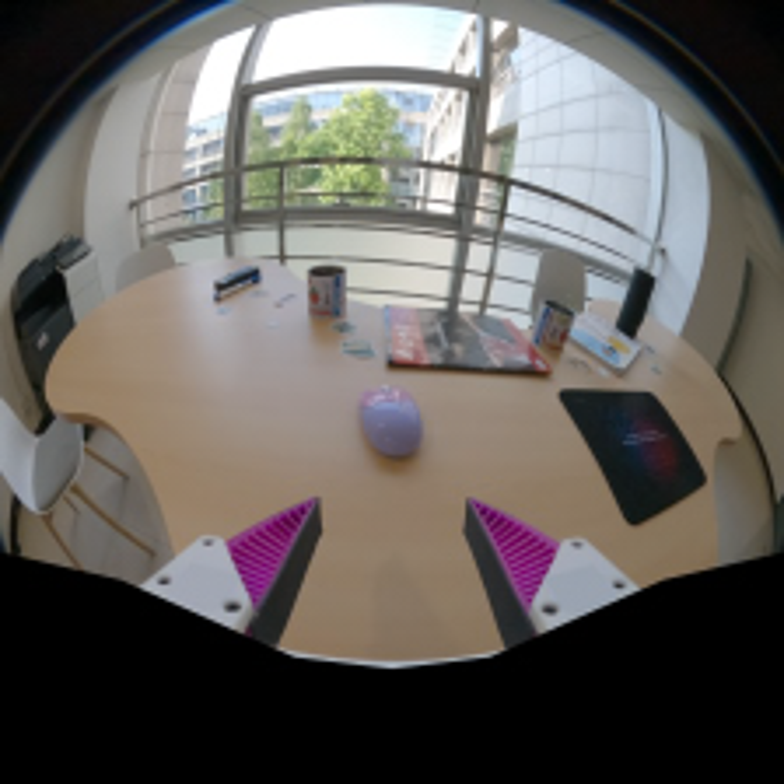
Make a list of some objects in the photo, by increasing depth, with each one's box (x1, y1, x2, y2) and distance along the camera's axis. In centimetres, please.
1. purple computer mouse: [360, 385, 424, 458], 31.0 cm
2. magazine: [385, 304, 550, 374], 50.9 cm
3. black cylindrical bottle: [616, 270, 654, 340], 59.4 cm
4. magazine: [570, 312, 640, 374], 61.7 cm
5. white chair: [528, 248, 584, 322], 130.8 cm

